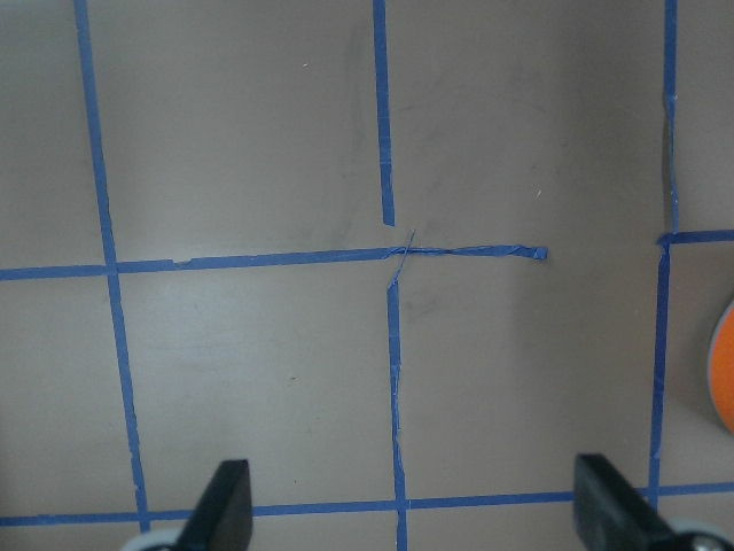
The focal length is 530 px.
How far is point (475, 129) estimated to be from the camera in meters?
0.45

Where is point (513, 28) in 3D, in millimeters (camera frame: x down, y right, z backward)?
(-202, 117, -435)

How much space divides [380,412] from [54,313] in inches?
12.06

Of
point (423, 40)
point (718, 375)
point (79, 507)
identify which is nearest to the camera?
point (423, 40)

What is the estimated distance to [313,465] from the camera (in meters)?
0.50

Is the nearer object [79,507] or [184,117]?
[184,117]

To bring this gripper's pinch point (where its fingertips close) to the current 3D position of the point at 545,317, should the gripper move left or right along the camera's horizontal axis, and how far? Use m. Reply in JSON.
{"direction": "right", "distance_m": 0.145}

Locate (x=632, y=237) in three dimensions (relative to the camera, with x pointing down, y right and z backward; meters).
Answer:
(-0.033, 0.228, -0.463)

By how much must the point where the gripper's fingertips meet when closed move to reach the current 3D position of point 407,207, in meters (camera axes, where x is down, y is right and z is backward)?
(-0.117, 0.021, -0.300)

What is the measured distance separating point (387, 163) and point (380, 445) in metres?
0.26

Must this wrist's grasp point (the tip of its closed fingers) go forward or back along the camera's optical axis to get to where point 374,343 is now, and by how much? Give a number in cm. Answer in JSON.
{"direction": "forward", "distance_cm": 32.0}

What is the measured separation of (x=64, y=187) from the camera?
457mm

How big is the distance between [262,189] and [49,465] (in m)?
0.33

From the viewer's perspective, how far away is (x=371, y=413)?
0.49 meters

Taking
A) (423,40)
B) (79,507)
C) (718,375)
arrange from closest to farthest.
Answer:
(423,40)
(718,375)
(79,507)

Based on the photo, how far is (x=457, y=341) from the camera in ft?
1.57

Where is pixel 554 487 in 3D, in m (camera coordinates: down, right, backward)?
(0.200, 0.175, -0.503)

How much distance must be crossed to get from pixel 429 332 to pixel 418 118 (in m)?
0.18

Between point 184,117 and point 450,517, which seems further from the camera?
point 450,517

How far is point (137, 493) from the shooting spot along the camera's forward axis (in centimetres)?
50.6

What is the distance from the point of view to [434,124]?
448mm

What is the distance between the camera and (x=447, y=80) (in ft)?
1.45

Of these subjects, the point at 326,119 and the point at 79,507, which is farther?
the point at 79,507

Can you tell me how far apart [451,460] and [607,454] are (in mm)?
146

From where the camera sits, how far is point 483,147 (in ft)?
1.48

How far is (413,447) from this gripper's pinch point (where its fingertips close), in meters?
0.35

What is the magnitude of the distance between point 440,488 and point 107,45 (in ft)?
1.60
